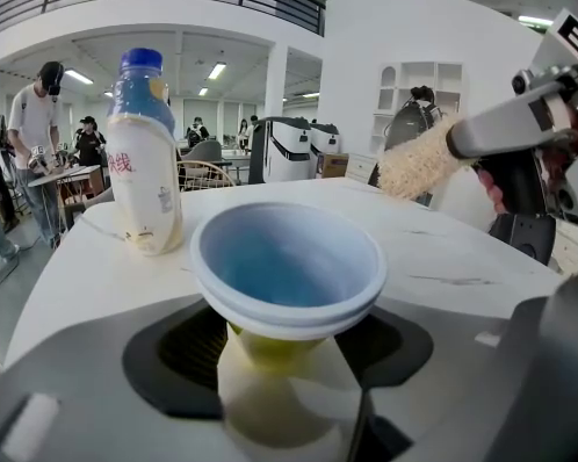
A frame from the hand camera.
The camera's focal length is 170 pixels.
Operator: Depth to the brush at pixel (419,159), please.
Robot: ~0.102 metres
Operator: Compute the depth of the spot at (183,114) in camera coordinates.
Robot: ~4.129 metres
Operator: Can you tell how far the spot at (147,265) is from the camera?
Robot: ~0.142 metres
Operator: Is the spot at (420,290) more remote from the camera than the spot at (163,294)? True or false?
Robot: True
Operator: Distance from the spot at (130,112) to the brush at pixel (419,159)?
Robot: ~0.224 metres
